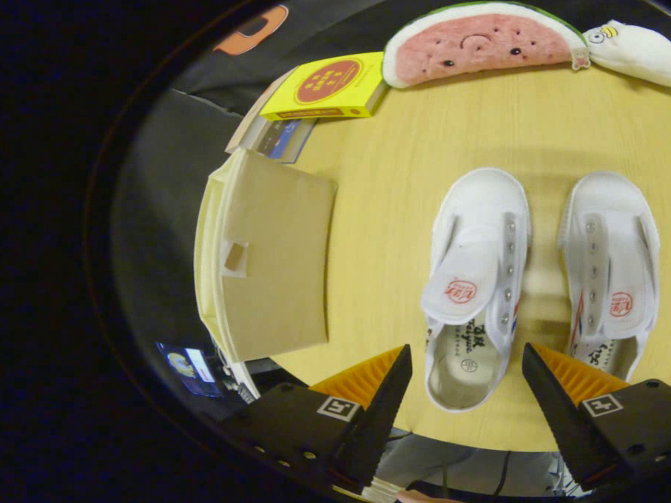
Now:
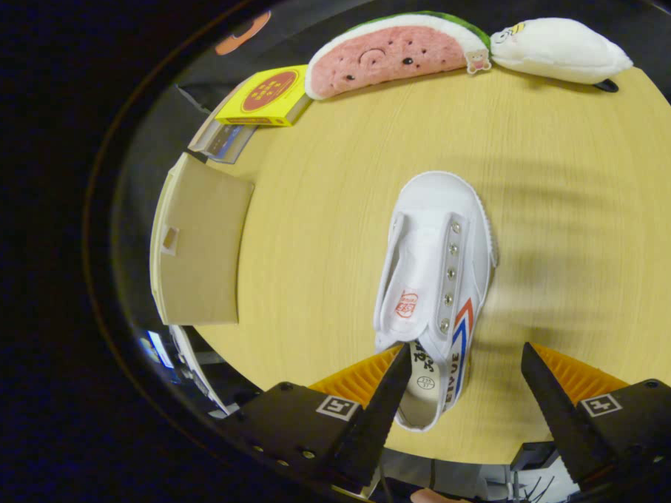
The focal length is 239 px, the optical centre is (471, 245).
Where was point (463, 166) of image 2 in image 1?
[608, 165]
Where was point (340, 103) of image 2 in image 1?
[430, 92]
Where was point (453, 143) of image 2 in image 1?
[591, 141]
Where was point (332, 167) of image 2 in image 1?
[456, 160]
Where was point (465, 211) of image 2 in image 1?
[642, 213]
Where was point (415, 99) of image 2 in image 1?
[528, 91]
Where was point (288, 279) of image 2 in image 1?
[415, 290]
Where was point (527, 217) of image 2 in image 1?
[666, 215]
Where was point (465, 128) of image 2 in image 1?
[595, 126]
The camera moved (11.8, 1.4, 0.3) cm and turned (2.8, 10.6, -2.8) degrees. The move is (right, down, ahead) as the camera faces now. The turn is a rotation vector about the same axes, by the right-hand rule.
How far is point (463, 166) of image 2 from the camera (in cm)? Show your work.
Same point in image 1: (608, 165)
Lens distortion: too large to triangulate
Estimated depth ≈ 23.9 cm
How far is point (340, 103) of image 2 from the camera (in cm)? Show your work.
Same point in image 1: (430, 92)
Lens distortion: too large to triangulate
Estimated depth ≈ 28.1 cm
